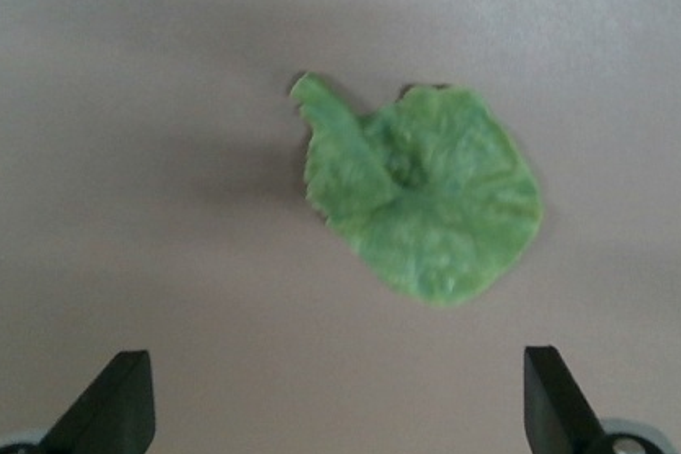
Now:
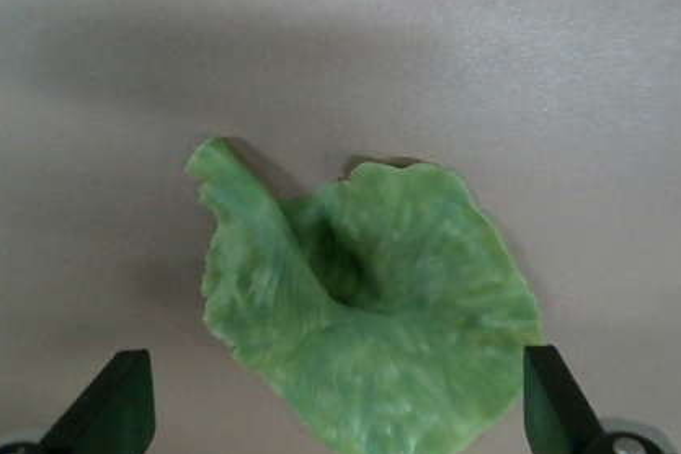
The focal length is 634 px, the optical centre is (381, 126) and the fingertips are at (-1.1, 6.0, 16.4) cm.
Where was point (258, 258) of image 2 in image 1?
[343, 154]
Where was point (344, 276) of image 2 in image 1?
[401, 167]
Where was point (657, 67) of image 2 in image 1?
[620, 14]
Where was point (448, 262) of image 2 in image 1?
[473, 156]
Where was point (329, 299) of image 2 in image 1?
[391, 183]
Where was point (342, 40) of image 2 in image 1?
[394, 2]
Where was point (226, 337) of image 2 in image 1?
[322, 209]
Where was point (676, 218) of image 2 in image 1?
[638, 122]
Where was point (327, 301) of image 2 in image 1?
[390, 184]
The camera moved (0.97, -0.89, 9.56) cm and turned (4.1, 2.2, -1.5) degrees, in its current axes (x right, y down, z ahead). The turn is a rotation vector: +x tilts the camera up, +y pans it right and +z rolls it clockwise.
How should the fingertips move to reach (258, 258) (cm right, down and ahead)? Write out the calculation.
Same point in image 1: (343, 154)
Lens distortion: small
With the camera's turn undone = (343, 154) rotated by (-4.1, -2.2, 1.5) degrees = (317, 198)
Disparity in y = 198 - 258 = -60 px
Pixels from centre = 198 - 126 = 72 px
Depth = (focal length * move down - pixels from centre * move ahead) / disparity = (634 * (-0.89) - 72 * 9.56) / (-60) = (-564.26 - 688.32) / (-60) = -1252.58 / (-60) = 20.9 cm
Right of the camera = (x - centre x) * depth / focal length = (258 - 381) * 20.9 / 634 = -4.1 cm
Down from the camera = (y - centre y) * depth / focal length = (258 - 126) * 20.9 / 634 = 4.4 cm
From the fingertips = (right, down, depth) - fingertips = (-4.1, 4.4, 20.9) - (-1.1, 6.0, 16.4) = (-3.0, -1.6, 4.5) cm
Would closing now pinch that exact spot? no
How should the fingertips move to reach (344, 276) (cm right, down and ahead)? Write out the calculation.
Same point in image 1: (401, 167)
Lens distortion: small
With the camera's turn undone = (401, 167) rotated by (-4.1, -2.2, 1.5) degrees = (375, 213)
Disparity in y = 213 - 276 = -63 px
Pixels from centre = 213 - 126 = 87 px
Depth = (focal length * move down - pixels from centre * move ahead) / disparity = (634 * (-0.89) - 87 * 9.56) / (-63) = (-564.26 - 831.72) / (-63) = -1395.98 / (-63) = 22.2 cm
Right of the camera = (x - centre x) * depth / focal length = (344 - 381) * 22.2 / 634 = -1.3 cm
Down from the camera = (y - centre y) * depth / focal length = (276 - 126) * 22.2 / 634 = 5.3 cm
From the fingertips = (right, down, depth) - fingertips = (-1.3, 5.3, 22.2) - (-1.1, 6.0, 16.4) = (-0.2, -0.7, 5.8) cm
Would closing now pinch that exact spot? no
